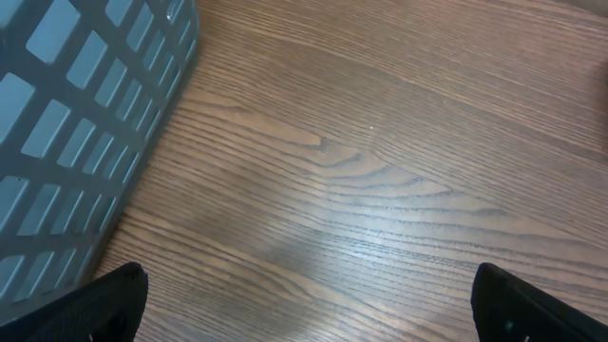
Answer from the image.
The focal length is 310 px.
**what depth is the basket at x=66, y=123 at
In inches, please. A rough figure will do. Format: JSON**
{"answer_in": 6}

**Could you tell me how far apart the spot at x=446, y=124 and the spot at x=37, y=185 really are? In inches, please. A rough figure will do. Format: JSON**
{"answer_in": 12}

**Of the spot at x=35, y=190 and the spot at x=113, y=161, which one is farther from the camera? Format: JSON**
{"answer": "spot at x=113, y=161"}

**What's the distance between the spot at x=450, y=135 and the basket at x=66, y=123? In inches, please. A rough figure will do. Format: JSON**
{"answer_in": 12}

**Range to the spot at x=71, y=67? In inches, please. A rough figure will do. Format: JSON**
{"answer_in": 5}

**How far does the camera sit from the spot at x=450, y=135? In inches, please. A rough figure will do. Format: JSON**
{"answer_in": 12}

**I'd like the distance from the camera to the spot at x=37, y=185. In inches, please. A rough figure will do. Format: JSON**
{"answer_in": 6}

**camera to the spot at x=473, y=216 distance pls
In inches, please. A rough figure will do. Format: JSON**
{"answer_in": 11}

